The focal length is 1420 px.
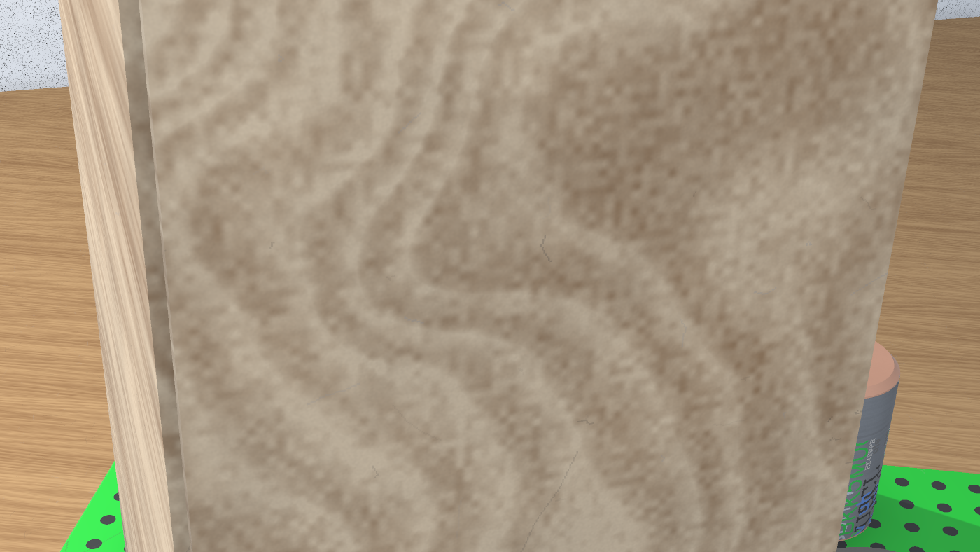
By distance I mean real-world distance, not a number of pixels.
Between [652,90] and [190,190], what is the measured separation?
0.310 ft

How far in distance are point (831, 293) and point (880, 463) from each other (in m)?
0.529

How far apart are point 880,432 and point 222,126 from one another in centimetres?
62.3

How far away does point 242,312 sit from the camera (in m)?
0.281

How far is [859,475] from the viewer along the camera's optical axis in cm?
81.6

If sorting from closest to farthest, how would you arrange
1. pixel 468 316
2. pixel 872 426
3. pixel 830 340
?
pixel 468 316 < pixel 830 340 < pixel 872 426

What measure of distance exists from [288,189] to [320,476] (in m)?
0.069

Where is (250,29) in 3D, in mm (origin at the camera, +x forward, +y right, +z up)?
(255, -43, 44)

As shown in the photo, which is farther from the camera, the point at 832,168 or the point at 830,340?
the point at 830,340

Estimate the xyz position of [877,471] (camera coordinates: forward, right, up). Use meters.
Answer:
(0.828, 0.226, -0.114)

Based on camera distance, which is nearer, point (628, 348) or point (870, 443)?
point (628, 348)

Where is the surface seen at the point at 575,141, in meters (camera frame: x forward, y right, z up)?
(0.288, 0.017, 0.027)

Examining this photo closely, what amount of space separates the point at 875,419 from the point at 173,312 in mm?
598

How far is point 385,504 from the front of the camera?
0.316m

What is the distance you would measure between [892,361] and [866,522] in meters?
0.103

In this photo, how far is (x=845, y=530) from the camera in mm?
835

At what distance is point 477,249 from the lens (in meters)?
0.292

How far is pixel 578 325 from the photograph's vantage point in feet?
1.018

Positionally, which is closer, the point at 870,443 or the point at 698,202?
the point at 698,202

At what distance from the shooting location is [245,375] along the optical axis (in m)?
0.288

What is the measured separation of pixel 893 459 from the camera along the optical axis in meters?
2.452

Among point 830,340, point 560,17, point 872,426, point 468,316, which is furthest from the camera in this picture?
point 872,426

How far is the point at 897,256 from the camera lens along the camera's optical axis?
10.244 feet
